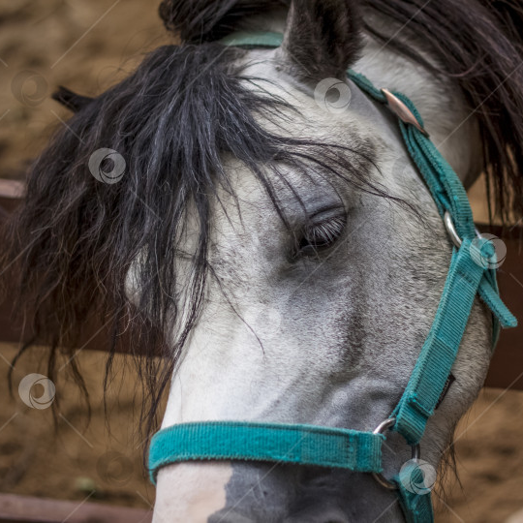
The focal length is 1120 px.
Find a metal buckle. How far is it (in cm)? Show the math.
Pixel: (413, 455)
Edges: (391, 489), (394, 417)
Apparent size = √((394 − 391)² + (489 − 417)²) = 72 px
Physical size ≈ 5.3 cm
Distance from the camera = focal length × physical size ÷ apparent size = 1120 × 5.3 ÷ 72 = 82.4 cm
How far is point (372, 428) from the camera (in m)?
0.82
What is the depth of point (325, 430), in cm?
79.4
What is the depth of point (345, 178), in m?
0.85
